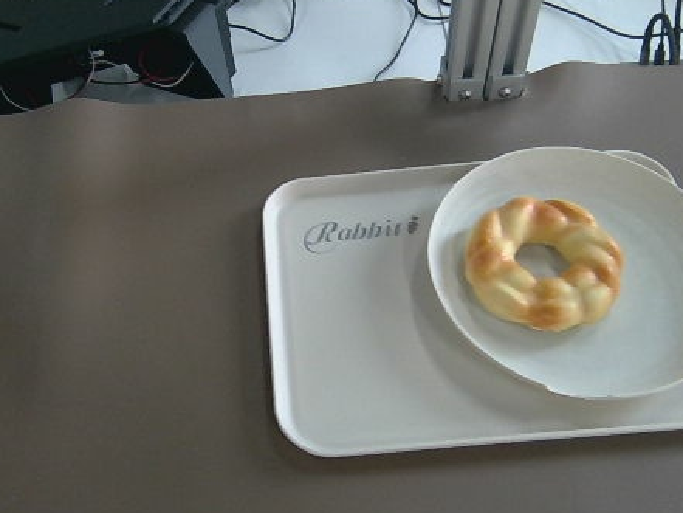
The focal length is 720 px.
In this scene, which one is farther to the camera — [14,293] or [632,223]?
[632,223]

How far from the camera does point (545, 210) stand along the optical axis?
20.31 inches

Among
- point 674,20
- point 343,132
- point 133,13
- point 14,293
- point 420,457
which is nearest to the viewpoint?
point 420,457

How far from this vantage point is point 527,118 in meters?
0.617

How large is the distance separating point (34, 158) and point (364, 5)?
454 millimetres

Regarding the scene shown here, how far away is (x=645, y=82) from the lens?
2.107 ft

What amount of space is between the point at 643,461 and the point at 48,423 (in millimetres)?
368

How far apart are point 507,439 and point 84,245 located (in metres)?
0.326

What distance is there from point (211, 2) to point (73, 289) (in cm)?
34.5

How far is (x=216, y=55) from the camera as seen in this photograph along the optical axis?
0.721 metres

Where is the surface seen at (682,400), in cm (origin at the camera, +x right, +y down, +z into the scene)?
(21.5, 9.1, 46.5)

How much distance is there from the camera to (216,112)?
24.05 inches

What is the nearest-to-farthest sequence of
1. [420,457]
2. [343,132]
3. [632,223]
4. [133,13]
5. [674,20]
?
[420,457] → [632,223] → [343,132] → [133,13] → [674,20]

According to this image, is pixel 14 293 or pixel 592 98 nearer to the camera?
pixel 14 293

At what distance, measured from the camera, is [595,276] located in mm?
491

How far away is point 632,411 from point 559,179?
18.7cm

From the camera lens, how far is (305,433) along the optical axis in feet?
1.450

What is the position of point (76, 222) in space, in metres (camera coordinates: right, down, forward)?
(-0.201, -0.026, 0.538)

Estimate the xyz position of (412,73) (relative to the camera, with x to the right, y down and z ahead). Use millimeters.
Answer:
(77, -199, 802)

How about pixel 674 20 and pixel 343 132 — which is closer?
pixel 343 132

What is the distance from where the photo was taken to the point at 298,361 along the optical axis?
0.472m

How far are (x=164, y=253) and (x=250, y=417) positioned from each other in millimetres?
147

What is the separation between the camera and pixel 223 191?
22.06 inches
